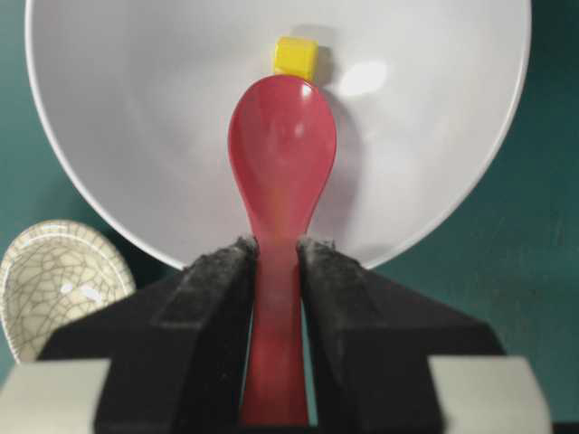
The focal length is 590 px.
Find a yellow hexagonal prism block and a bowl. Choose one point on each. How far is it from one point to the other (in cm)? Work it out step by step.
Yellow hexagonal prism block: pixel (296, 59), depth ≈ 20.8 cm
Bowl: pixel (117, 136), depth ≈ 20.1 cm
Gap across the image ≈ 6.8 cm
Depth gap = 20.8 - 20.1 = 0.7 cm
Total distance = √(gap across the image² + depth gap²) = √(6.8² + 0.7²) = 6.8 cm
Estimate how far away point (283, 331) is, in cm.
14.5
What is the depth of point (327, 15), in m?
0.214
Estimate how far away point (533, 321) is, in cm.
24.5
